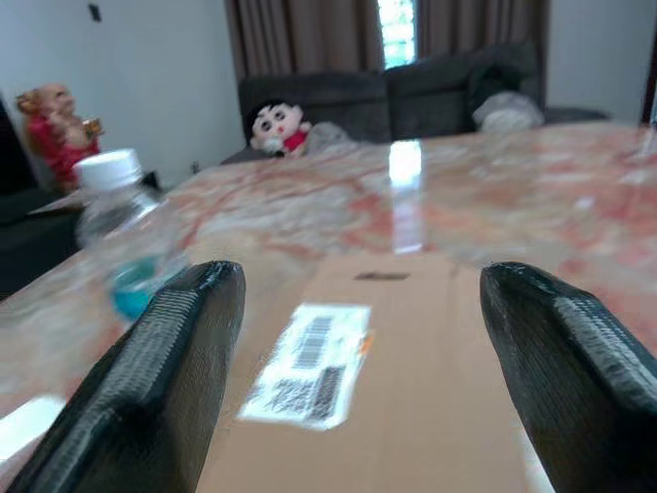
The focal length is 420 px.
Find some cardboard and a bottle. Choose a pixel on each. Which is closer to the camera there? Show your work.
Cardboard: pixel (427, 426), depth ≈ 18.7 cm
Bottle: pixel (128, 226), depth ≈ 23.5 cm
Compare the depths: 18.7 < 23.5
Answer: cardboard
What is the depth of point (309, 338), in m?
0.256
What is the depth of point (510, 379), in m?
0.087
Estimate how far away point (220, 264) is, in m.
0.094
